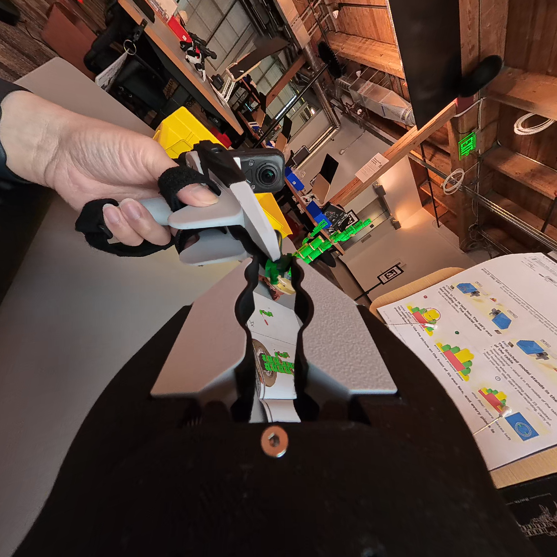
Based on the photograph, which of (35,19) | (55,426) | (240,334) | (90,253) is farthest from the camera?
(35,19)

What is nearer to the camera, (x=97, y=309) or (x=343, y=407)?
(x=343, y=407)

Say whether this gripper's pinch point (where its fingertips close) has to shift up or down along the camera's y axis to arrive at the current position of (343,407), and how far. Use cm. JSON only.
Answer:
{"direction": "down", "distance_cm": 4.6}

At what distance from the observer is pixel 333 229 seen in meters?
2.801

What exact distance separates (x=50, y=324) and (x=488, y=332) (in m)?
0.604

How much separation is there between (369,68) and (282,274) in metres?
6.607

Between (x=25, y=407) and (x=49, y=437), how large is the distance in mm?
22

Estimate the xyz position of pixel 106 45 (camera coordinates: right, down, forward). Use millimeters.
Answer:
(-997, -1348, 1353)

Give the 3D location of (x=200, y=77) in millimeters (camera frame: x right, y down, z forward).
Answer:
(-497, -1280, 1487)

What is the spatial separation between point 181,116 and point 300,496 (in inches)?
24.33

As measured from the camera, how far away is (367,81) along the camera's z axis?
14.851 feet

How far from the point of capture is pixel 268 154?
24.4cm

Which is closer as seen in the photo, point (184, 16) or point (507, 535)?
point (507, 535)

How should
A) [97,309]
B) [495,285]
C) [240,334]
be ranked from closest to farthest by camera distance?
[240,334] < [97,309] < [495,285]

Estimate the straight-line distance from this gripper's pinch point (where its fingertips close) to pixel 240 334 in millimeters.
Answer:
80

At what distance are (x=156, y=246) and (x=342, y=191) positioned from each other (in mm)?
3877

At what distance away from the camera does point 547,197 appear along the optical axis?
11.442 feet

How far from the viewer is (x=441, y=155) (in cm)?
485.0

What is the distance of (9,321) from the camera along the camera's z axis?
0.156m

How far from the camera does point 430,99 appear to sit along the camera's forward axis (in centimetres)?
286.5

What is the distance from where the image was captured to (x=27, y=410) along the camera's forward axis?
0.139 meters

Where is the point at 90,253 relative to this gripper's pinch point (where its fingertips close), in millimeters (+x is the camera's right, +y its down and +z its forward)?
(-186, -12, 80)

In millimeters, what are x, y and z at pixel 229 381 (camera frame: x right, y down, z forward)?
(-14, 30, 68)

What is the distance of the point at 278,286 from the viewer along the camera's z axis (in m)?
0.456

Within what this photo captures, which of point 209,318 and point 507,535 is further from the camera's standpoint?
point 209,318

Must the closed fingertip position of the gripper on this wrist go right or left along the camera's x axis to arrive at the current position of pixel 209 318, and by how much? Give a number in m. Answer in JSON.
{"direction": "left", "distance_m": 0.024}

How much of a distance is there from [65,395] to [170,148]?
13.43 inches
